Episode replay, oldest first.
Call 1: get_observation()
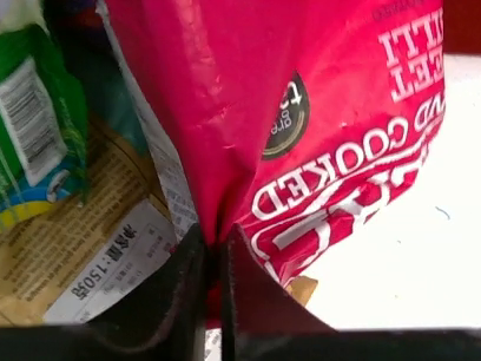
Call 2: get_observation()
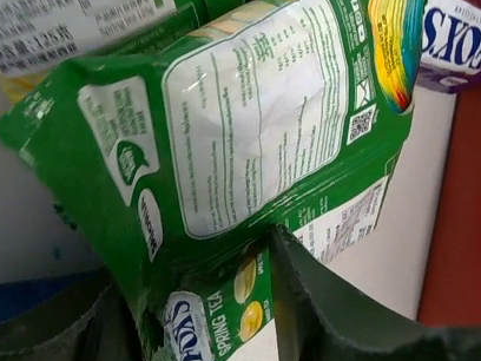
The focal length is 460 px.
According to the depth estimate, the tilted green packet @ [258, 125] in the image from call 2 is 12 centimetres from the camera.
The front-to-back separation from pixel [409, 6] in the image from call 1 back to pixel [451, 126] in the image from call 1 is 15 centimetres.
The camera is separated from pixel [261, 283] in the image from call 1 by 9 centimetres.
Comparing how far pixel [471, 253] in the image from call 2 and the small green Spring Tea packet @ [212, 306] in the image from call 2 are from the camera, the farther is pixel [471, 253] in the image from call 2.
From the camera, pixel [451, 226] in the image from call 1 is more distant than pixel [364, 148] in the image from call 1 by 17 centimetres.
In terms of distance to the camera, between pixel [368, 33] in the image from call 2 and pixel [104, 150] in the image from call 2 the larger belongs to pixel [368, 33] in the image from call 2.
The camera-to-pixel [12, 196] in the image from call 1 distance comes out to 13 centimetres.
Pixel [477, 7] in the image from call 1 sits 20 centimetres from the camera.
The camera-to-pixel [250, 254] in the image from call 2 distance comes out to 14 centimetres.
